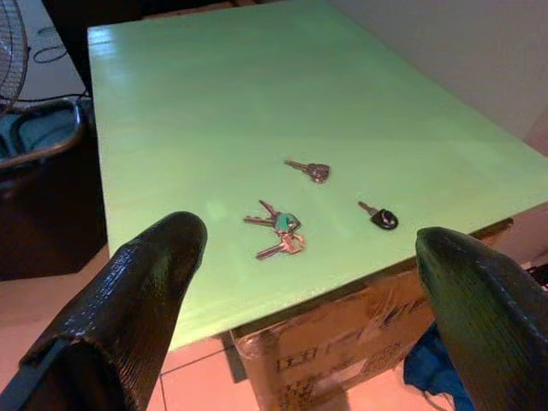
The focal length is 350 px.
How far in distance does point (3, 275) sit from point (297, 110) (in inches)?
35.20

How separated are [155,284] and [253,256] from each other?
0.245m

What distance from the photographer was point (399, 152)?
0.401 m

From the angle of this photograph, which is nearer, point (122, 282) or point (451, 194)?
point (122, 282)

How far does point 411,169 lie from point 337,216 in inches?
4.28

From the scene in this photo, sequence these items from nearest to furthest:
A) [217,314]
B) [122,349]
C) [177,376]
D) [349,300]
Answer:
[122,349] → [217,314] → [349,300] → [177,376]

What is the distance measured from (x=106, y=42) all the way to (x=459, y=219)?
610 mm

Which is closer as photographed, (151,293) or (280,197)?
(151,293)

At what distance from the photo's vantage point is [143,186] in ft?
1.218

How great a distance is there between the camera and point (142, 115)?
455 millimetres

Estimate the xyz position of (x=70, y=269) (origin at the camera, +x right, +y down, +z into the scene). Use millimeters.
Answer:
(-537, 158, 902)

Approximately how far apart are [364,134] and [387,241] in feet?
0.509

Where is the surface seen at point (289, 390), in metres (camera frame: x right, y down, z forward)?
(0.017, 0.278, 0.533)

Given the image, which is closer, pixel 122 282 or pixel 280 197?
pixel 122 282

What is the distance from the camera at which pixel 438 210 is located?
0.346 m

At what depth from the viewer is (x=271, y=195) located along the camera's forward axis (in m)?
0.360

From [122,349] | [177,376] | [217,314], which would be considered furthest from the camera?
[177,376]

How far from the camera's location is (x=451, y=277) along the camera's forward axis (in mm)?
81

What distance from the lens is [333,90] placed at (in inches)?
19.21

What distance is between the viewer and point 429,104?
0.463 metres

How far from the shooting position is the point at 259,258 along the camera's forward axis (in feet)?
1.027

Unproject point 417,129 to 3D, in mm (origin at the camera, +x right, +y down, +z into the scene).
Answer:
(170, -96, 429)

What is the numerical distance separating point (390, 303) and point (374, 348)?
0.190 m
